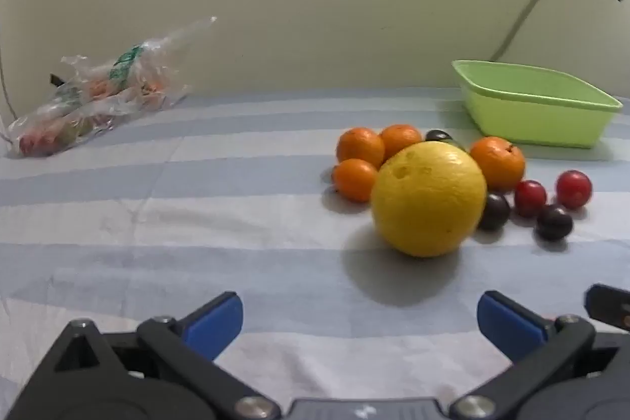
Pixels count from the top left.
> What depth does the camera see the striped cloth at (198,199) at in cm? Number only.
27.1
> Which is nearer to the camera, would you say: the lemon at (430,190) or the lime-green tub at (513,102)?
lemon
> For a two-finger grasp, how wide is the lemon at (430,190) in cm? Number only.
6.1
